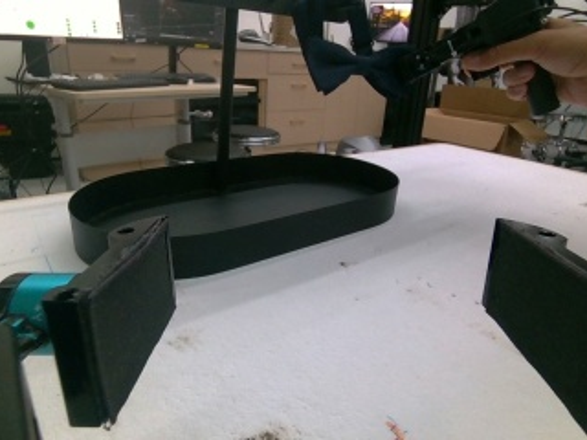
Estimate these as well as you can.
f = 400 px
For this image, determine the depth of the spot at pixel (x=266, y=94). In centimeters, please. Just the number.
233.8
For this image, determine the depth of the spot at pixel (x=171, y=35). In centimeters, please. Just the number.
176.2
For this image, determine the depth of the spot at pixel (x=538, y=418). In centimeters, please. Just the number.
16.8
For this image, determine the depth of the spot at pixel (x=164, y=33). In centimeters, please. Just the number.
175.0
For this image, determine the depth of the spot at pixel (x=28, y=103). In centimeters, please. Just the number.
219.3
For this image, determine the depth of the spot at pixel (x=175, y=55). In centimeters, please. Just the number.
195.9
